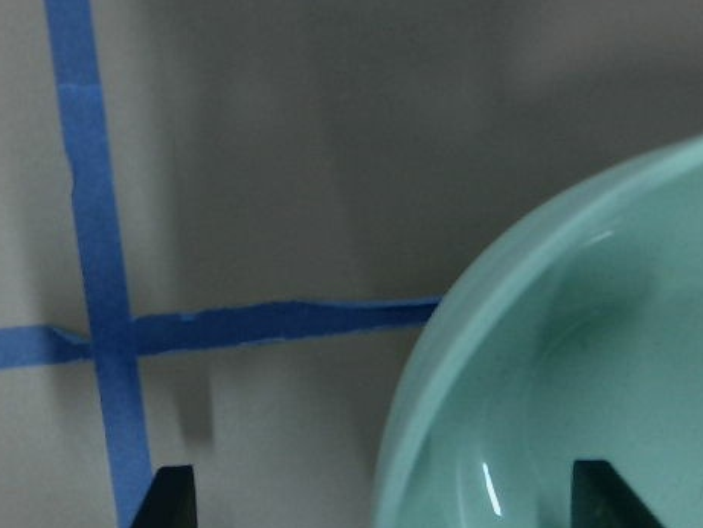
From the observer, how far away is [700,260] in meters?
0.17

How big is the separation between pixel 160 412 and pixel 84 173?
2.39 inches

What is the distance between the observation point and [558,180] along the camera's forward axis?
17.5cm

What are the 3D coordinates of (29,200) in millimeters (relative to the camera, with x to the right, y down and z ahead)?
(-74, -15, 160)

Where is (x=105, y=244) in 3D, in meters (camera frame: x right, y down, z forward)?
(-0.058, -0.004, 0.164)

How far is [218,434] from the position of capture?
17.7 cm

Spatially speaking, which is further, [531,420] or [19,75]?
[531,420]

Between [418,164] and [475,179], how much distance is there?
0.048 ft

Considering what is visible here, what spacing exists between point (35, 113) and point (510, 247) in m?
0.11

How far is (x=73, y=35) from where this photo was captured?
0.15 m

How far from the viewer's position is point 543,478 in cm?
17.7

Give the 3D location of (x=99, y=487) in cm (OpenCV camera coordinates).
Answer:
(-6.2, 5.5, 17.6)

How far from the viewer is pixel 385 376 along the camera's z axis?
0.587ft

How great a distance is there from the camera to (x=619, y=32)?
170 mm

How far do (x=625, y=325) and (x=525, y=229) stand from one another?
1.31 inches

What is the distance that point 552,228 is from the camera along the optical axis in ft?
0.54

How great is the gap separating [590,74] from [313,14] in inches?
2.68

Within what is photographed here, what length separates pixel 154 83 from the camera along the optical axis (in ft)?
0.52

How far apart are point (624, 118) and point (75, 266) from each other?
13.7 centimetres
